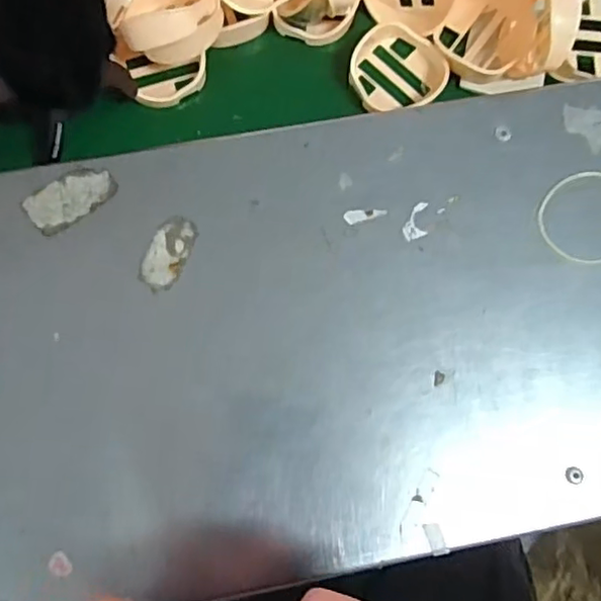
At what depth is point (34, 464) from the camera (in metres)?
0.306

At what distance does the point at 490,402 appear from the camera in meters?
0.328

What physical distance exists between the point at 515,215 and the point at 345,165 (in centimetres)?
10.0

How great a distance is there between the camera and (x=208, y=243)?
0.331m

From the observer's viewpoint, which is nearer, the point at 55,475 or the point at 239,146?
the point at 55,475

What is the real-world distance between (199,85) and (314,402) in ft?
0.666

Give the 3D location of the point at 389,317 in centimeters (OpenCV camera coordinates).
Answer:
(4.7, 0.9, 33.3)

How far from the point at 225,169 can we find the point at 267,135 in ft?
0.104

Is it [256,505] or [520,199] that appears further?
[520,199]

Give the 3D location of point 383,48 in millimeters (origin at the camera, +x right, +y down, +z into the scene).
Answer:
(52, -159, 385)

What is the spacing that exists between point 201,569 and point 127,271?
0.157m

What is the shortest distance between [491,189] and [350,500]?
18.8 centimetres

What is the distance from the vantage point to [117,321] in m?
0.321

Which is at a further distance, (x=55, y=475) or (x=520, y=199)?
(x=520, y=199)

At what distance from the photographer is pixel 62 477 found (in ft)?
1.006

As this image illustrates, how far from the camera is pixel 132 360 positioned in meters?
0.319

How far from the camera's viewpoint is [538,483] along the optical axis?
12.72 inches

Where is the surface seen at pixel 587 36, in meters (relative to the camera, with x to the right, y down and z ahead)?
(0.184, -0.170, 0.401)

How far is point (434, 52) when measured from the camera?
37.7 centimetres

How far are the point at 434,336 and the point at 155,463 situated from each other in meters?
0.161

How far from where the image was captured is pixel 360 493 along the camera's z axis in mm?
316
